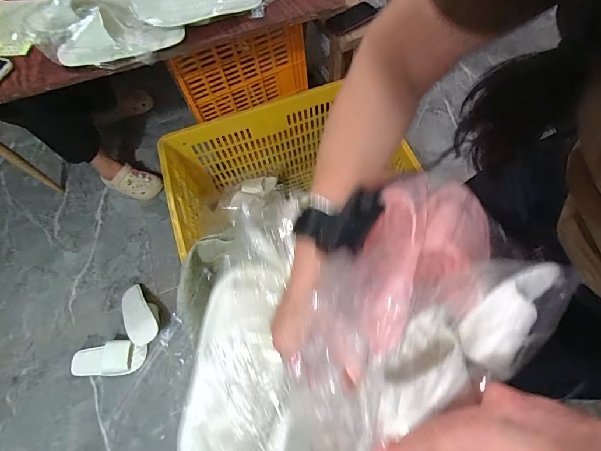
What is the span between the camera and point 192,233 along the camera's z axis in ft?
3.25

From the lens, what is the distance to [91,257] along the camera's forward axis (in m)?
1.33

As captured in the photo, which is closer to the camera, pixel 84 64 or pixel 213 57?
pixel 84 64

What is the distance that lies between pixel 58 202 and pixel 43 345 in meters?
0.57

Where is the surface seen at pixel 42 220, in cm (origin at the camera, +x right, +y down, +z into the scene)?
(-103.8, -2.3, 142.3)

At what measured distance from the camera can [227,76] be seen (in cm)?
105.7

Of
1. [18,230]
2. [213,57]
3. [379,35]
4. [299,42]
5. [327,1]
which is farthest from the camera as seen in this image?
[18,230]

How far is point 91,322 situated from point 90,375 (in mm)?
175

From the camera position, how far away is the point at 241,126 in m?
1.06

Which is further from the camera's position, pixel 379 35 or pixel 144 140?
pixel 144 140

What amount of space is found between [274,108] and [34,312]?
1.11 m

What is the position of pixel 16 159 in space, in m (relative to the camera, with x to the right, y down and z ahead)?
(-1.009, -0.236, 1.253)

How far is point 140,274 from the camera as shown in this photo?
1.27 m

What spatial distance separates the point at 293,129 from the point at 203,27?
450mm

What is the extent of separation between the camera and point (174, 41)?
2.486 feet

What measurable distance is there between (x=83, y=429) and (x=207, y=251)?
32.31 inches

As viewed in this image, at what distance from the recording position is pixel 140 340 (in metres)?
1.12

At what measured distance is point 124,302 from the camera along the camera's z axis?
1.22 meters

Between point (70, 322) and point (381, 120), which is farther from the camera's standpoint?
point (70, 322)

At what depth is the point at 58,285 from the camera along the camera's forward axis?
4.258 feet

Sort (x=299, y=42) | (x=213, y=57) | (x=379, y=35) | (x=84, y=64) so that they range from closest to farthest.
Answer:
(x=379, y=35) < (x=84, y=64) < (x=213, y=57) < (x=299, y=42)

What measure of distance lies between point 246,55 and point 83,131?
0.82m

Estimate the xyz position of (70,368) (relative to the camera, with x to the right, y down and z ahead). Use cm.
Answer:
(-73.8, 46.1, 114.7)
